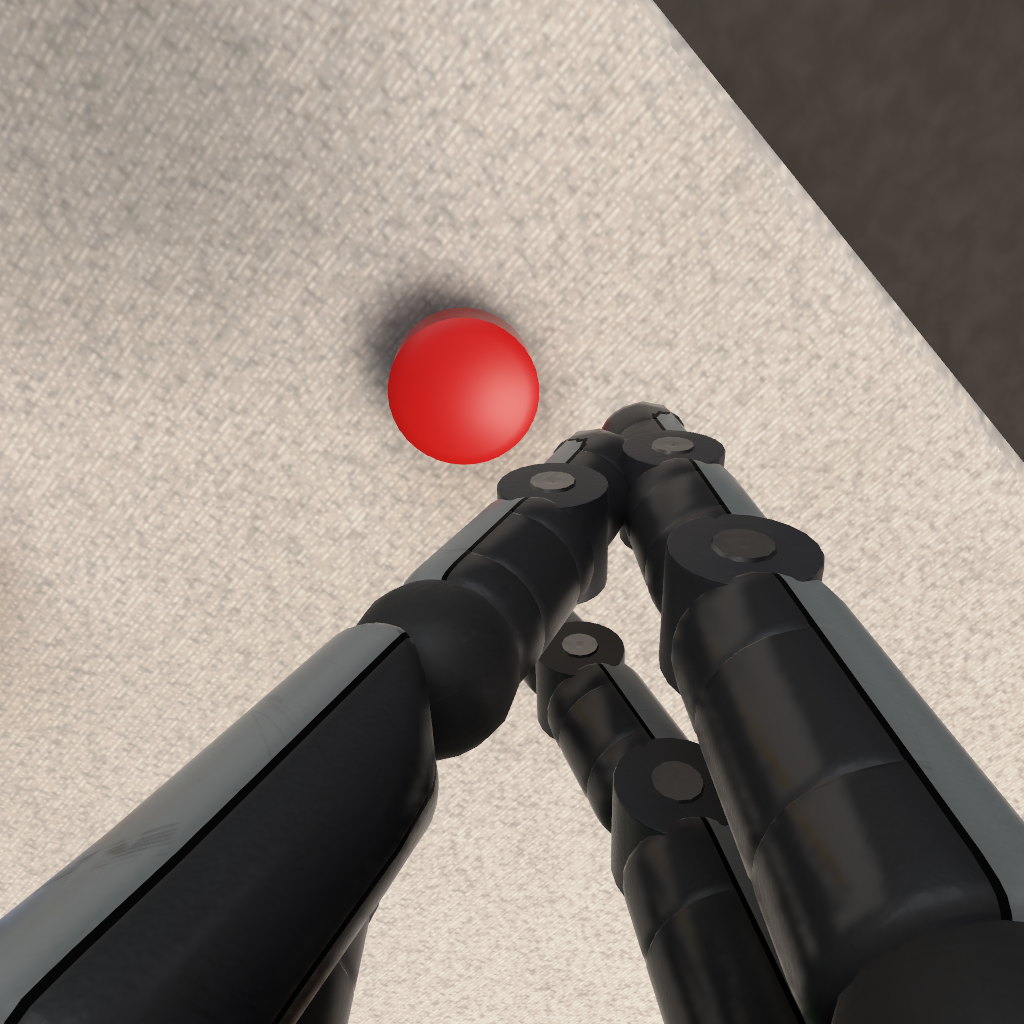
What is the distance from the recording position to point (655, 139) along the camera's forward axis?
231 mm

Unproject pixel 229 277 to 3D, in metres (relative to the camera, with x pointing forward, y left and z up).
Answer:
(0.241, 0.096, 0.080)

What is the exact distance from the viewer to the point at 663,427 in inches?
4.81

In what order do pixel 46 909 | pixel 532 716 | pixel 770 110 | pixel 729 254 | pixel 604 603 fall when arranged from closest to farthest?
pixel 46 909 → pixel 729 254 → pixel 604 603 → pixel 532 716 → pixel 770 110

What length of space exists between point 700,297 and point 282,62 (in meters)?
0.154

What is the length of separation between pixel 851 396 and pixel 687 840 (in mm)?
232

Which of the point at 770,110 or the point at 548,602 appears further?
the point at 770,110

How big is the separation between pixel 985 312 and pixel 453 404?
1128mm

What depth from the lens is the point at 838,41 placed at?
0.896 m

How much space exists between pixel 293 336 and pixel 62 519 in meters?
0.120

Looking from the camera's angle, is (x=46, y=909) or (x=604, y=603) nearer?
(x=46, y=909)

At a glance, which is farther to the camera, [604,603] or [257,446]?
[604,603]

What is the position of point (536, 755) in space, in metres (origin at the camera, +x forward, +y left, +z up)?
(0.347, -0.012, -0.119)

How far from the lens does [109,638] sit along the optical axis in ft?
0.989

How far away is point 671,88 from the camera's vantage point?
0.738 feet

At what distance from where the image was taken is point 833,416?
0.278m

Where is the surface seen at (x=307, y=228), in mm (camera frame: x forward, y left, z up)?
(236, 68, 94)

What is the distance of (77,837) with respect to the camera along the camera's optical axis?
0.351 meters

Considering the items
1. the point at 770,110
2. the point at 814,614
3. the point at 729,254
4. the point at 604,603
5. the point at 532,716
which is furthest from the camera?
the point at 770,110

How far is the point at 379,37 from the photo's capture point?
21.4cm

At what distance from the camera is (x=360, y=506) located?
0.282 meters

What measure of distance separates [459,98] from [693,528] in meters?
0.193

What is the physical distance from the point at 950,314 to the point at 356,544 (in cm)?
109.8
